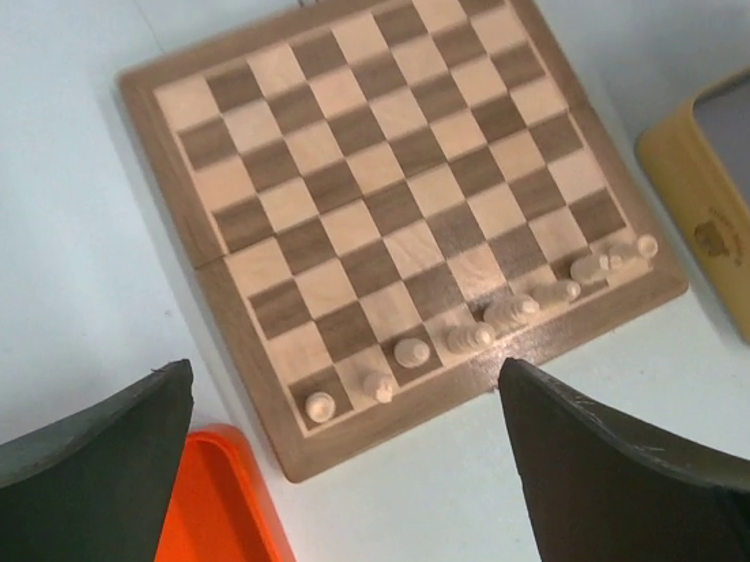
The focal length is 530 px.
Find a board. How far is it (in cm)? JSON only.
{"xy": [383, 159], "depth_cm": 34.6}
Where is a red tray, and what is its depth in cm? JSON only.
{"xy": [222, 547], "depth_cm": 32.6}
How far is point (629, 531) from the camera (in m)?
0.080
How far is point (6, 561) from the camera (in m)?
0.068
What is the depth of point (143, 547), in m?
0.112
